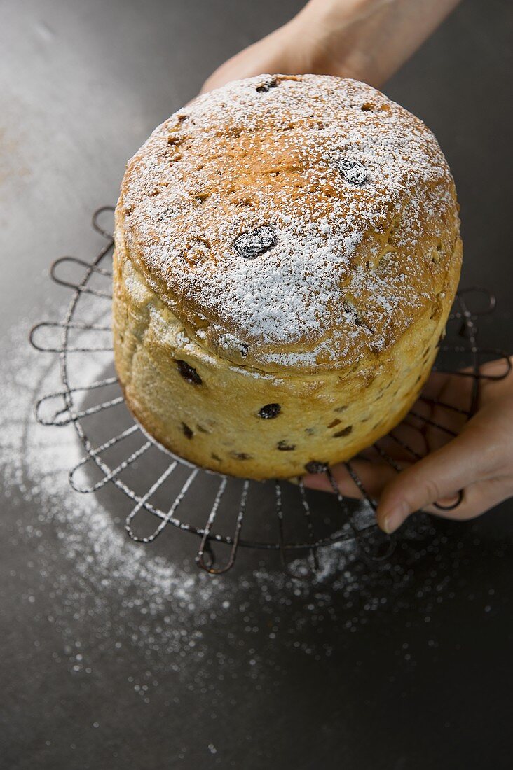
The z-distance from the camera to the wire cooling rack is 50 cm.
The span of the wire cooling rack from edge to edge is 21 cm.
